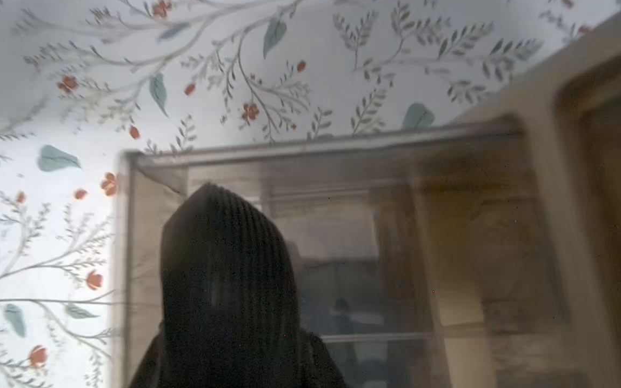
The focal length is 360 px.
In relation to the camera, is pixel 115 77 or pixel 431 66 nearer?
pixel 115 77

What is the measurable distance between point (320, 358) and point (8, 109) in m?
0.276

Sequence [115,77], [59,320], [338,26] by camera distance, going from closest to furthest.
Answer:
1. [59,320]
2. [115,77]
3. [338,26]

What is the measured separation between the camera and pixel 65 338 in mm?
216

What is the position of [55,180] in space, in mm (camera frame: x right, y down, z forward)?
(-177, -7, 226)

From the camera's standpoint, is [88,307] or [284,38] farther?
[284,38]

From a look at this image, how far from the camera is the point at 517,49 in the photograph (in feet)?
0.959

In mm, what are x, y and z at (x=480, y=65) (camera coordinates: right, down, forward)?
(122, -90, 286)

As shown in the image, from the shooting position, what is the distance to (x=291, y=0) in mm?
271

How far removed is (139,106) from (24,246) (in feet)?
0.384

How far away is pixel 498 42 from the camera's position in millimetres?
291

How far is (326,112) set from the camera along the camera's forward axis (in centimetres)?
26.3

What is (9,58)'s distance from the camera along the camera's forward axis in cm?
23.0

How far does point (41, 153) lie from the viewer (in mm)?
226

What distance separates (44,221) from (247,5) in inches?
8.18

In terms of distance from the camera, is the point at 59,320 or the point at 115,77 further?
the point at 115,77

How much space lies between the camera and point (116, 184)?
0.233 m

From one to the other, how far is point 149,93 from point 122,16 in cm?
6.6

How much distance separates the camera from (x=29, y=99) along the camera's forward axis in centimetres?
22.9

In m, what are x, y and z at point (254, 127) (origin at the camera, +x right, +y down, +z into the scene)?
(-0.041, -0.044, 0.253)

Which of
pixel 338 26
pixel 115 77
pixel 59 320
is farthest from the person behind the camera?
pixel 338 26

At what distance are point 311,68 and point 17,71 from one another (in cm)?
22.2

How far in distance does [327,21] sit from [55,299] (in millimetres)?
263
